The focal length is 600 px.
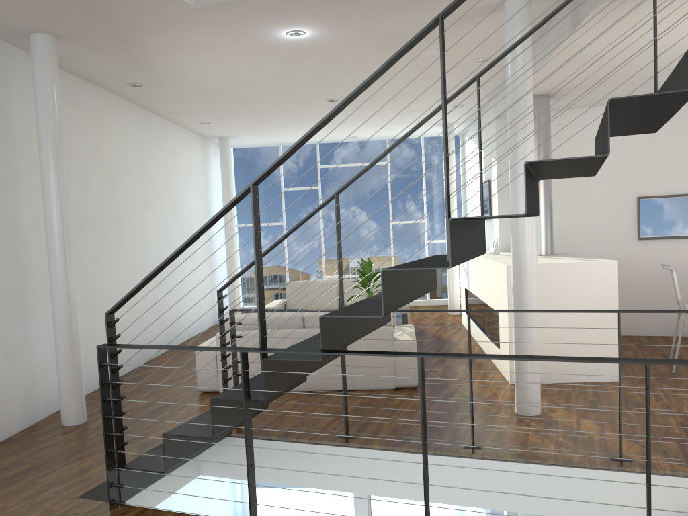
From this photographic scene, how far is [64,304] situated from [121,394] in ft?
3.44

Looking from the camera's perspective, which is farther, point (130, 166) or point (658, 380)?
point (130, 166)

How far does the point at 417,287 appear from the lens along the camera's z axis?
258cm

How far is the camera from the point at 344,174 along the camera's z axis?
860 cm

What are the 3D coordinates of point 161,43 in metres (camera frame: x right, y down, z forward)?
(-1.18, -1.49, 3.86)

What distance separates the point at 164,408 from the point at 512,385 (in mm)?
2401

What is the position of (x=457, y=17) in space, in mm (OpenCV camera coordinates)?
(695, -1566, 3637)

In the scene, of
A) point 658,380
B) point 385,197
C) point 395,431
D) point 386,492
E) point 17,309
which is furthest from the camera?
point 385,197

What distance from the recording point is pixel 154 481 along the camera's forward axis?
9.17ft

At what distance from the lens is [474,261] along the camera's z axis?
18.7 ft

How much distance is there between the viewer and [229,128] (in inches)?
277

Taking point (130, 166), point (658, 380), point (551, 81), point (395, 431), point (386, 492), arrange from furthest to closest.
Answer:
point (130, 166) → point (551, 81) → point (658, 380) → point (395, 431) → point (386, 492)

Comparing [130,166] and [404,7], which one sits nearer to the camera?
[404,7]

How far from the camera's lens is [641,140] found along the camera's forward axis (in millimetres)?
5552

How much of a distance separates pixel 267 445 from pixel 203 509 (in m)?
4.00

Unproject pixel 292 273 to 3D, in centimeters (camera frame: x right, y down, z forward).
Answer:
(-76, -1, 876)

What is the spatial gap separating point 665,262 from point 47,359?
5283 millimetres

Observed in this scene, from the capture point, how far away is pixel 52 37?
3613 mm

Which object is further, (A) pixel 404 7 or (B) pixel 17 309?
(B) pixel 17 309

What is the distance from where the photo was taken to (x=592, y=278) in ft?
13.5

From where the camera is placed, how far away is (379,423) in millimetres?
3494

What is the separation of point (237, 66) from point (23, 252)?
6.57 ft

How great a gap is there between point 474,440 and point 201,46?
301 cm
